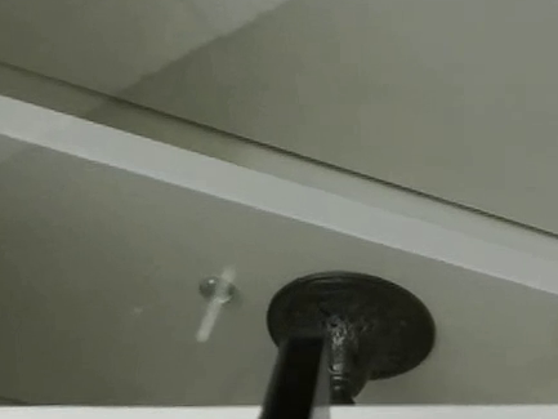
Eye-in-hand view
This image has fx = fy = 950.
> Is distance camera to the point at (414, 346) smaller than 30 cm? Return a boolean.
false
> The point at (161, 307) — depth? Answer in a sentence.
The point at (161, 307) sits about 57.5 cm away.
> Relative to the camera, is the point at (103, 206) nearer than the point at (146, 362)? Return a boolean.
true
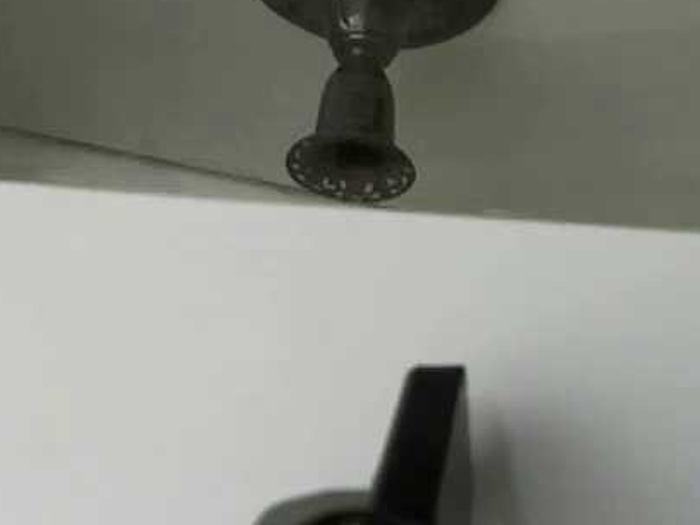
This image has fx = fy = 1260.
> Is distance camera to the point at (317, 339) smaller than 7.8 cm? Return a boolean.
false
> The point at (140, 446) — depth? Answer in a sentence.
The point at (140, 446) sits about 16.4 cm away.
> Relative to the camera, is the point at (692, 510) nearer than the point at (238, 33)? Return a boolean.
true
